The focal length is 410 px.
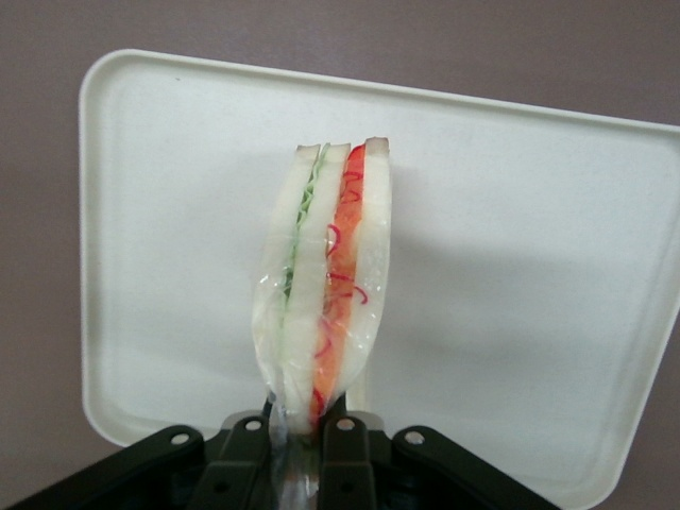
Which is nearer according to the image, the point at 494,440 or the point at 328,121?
the point at 328,121

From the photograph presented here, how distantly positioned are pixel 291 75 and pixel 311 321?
161 millimetres

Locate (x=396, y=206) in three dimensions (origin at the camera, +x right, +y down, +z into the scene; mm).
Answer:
(34, -34, 258)

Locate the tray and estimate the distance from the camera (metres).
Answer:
(531,267), 0.262 metres

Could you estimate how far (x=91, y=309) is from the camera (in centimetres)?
28.3

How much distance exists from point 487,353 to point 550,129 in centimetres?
14.7

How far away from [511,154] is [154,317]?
25.6 centimetres

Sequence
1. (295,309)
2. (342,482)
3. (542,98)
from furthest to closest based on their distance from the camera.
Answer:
(542,98) → (295,309) → (342,482)

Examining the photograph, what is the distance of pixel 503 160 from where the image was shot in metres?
0.25

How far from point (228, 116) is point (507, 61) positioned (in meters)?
0.17

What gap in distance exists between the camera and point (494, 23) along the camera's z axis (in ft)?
0.76

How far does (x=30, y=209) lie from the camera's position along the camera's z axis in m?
0.27

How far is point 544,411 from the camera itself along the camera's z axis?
0.932ft

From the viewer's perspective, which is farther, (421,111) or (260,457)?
(421,111)

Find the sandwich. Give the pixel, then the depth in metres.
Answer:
(324, 292), 0.151 metres

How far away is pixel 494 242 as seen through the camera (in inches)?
10.21

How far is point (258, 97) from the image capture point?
9.75 inches

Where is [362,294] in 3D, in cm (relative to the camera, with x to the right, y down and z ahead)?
(0.7, 1.3, 15.1)

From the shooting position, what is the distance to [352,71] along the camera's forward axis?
0.794ft
